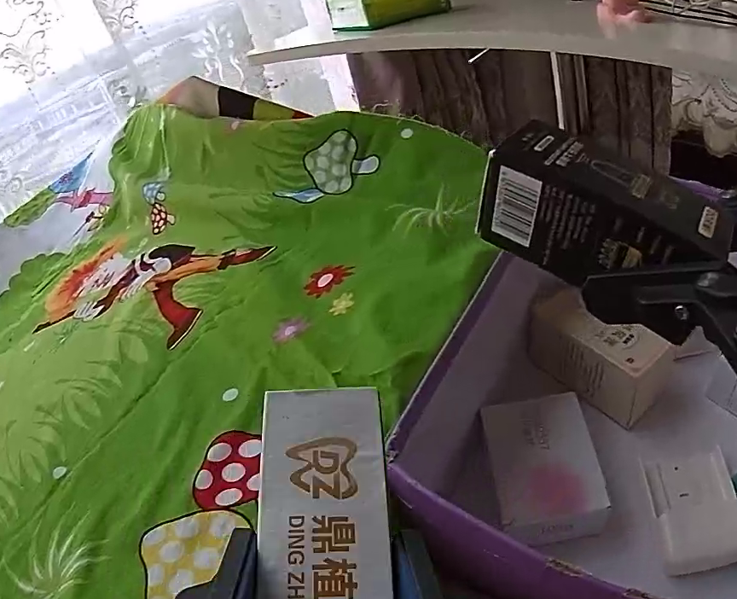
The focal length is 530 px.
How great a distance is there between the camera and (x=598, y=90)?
4.296 ft

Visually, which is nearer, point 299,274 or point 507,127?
point 299,274

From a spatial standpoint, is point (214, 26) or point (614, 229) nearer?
point (614, 229)

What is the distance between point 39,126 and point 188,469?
24.37 inches

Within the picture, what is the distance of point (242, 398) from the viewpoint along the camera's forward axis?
28.9cm

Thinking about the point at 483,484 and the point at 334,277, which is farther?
the point at 334,277

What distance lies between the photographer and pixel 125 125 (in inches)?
22.94

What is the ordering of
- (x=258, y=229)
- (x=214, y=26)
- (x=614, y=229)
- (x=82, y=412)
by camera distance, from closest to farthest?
(x=614, y=229) → (x=82, y=412) → (x=258, y=229) → (x=214, y=26)

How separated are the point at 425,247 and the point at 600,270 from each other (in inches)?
7.78

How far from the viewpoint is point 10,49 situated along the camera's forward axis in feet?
1.81

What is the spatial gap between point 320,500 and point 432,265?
24.3cm

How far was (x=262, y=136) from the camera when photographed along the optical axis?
464 millimetres

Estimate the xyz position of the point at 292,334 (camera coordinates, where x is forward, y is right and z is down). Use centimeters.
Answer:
(31.7, -4.6, 2.1)

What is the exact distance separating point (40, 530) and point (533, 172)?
0.31 metres

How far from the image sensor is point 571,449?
291mm

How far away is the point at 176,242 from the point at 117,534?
30.9 centimetres

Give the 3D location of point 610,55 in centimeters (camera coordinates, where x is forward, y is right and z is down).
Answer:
(41.4, 22.2, -23.4)

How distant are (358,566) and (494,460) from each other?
0.702 ft

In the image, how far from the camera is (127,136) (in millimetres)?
571

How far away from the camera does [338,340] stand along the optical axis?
305mm

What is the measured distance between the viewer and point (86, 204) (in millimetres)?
602

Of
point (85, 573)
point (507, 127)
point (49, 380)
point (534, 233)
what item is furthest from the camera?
point (507, 127)

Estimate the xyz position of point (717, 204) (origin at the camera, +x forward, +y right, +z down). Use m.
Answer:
(0.152, 0.120, -0.039)
